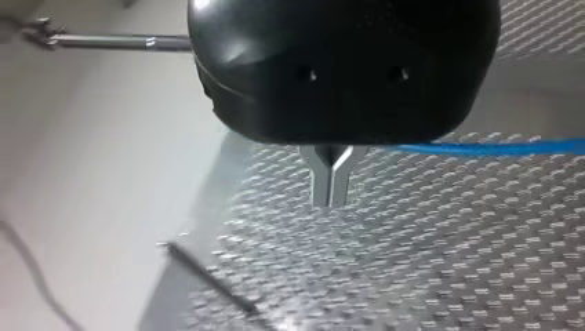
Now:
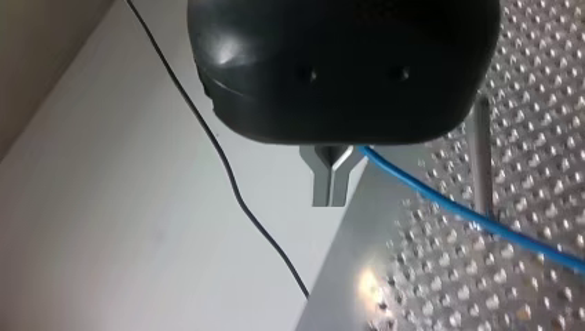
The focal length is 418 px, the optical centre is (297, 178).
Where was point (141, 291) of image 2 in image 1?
out of view
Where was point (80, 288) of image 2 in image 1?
out of view
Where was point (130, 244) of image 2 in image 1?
out of view
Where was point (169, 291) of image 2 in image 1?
out of view
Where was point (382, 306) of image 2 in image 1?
out of view
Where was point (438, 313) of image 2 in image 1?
out of view
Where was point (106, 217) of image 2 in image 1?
out of view
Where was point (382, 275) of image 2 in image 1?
out of view
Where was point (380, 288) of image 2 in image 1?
out of view
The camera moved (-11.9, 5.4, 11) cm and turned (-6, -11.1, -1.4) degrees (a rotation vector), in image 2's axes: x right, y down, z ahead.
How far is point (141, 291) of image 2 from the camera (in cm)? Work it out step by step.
Same point in image 1: out of view, so can't triangulate
Depth by eye ≈ 76.5 cm
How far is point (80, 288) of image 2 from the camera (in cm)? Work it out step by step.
Same point in image 1: out of view, so can't triangulate
Depth by eye ≈ 82.9 cm
